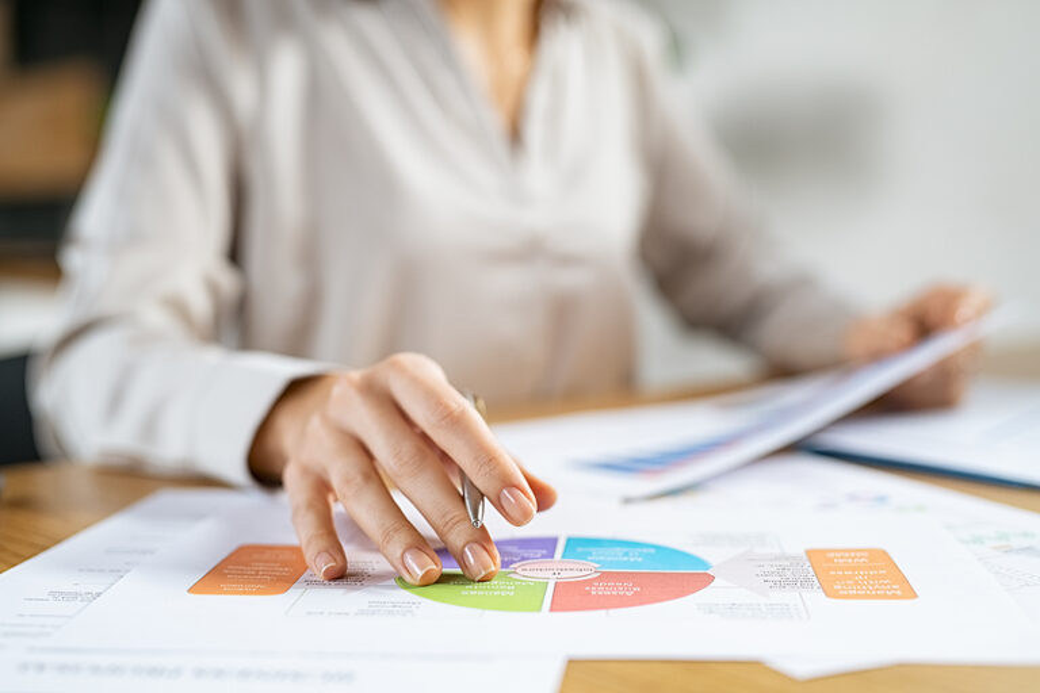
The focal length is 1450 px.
From this vantage point, how far off is pixel (607, 62)? (in inches) 45.0
Who is nearer to the camera, pixel (486, 359) or pixel (214, 447)? pixel (214, 447)
How far into the scene is the document at (711, 427), counting from the camera? (in inches) 31.6
Give me the range from the camera to pixel (157, 131). (in inches) 34.8
What's the length of the vector from pixel (486, 359) to the document at (711, 427)? (in inches) 9.1
